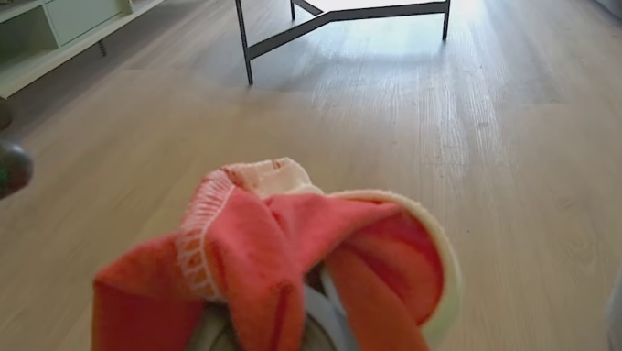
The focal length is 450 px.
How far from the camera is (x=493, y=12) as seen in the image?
1707mm

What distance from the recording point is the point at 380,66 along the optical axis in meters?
1.421

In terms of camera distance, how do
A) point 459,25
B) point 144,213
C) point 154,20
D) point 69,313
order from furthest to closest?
point 154,20 → point 459,25 → point 144,213 → point 69,313

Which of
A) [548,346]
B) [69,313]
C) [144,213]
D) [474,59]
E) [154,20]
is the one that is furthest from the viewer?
[154,20]

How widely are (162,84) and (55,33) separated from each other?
1.219ft

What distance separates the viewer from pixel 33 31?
4.430 ft

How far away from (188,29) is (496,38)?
50.44 inches

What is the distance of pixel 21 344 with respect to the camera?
698mm

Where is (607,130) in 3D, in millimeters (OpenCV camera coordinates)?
(632, -97, 1013)

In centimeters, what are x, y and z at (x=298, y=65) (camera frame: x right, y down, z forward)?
(-4.5, -37.0, 150.9)

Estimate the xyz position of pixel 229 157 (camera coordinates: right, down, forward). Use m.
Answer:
(-0.202, -0.044, 1.086)

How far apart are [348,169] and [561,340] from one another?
1.648ft

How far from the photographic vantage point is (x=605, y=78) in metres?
1.204

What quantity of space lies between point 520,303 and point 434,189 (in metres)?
0.285

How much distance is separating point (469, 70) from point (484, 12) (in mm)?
520

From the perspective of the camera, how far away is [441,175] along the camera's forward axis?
0.951m

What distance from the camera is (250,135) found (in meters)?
1.169

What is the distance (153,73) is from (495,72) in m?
1.145

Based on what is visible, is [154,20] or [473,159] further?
[154,20]

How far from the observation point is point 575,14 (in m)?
1.597

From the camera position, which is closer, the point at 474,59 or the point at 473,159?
the point at 473,159

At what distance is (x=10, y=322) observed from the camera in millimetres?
738

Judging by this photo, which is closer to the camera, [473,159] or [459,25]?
[473,159]
